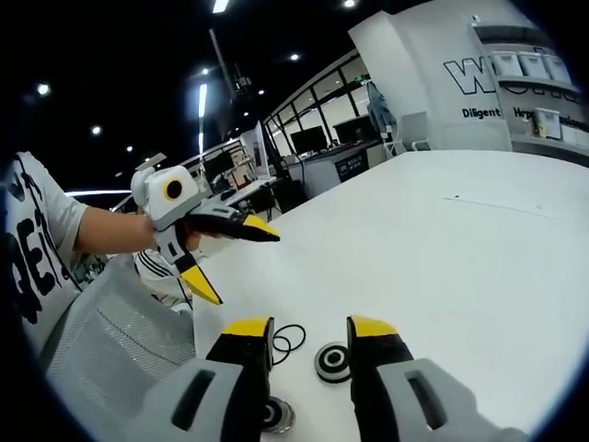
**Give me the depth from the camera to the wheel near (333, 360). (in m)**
0.150 m.

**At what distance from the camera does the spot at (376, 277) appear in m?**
0.256 m.

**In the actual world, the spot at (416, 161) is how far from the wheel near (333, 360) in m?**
0.844 m.

